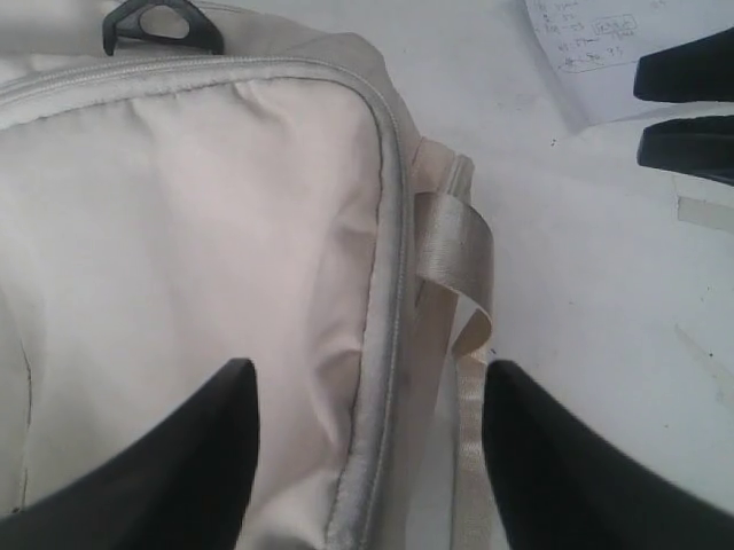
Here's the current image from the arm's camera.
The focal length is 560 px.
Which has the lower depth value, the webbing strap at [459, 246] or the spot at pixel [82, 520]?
the spot at pixel [82, 520]
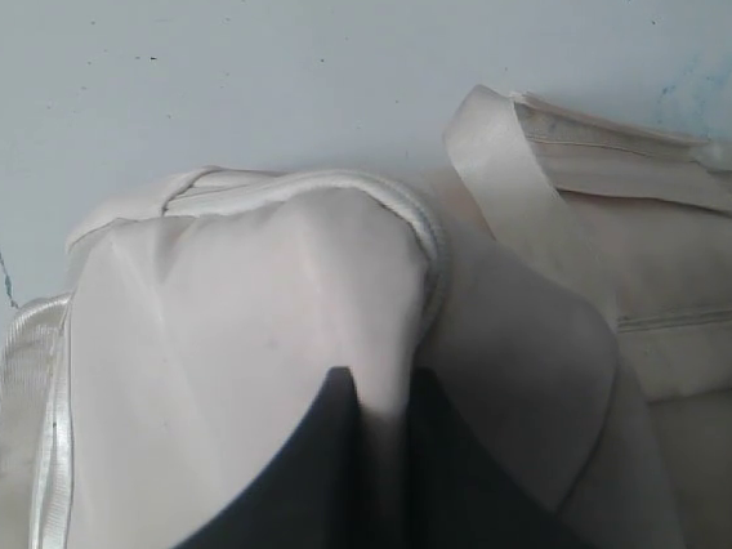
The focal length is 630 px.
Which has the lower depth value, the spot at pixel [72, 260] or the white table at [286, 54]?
the spot at pixel [72, 260]
